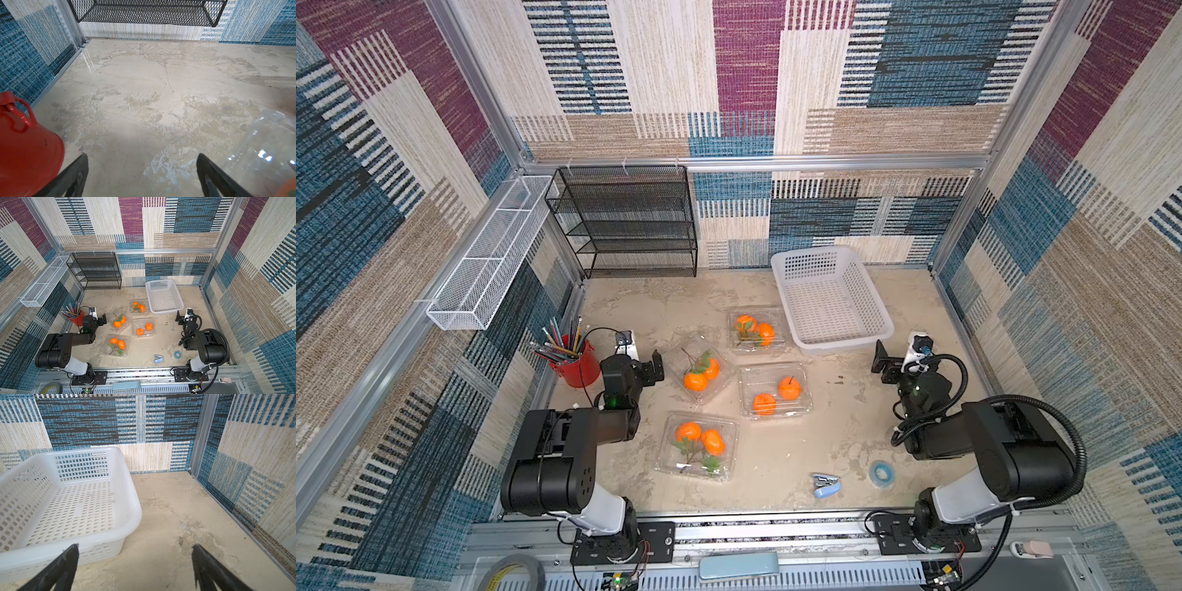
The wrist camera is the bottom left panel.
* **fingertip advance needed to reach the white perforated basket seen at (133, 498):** 10.2 centimeters
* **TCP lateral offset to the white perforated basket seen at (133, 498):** left: 0.6 centimeters
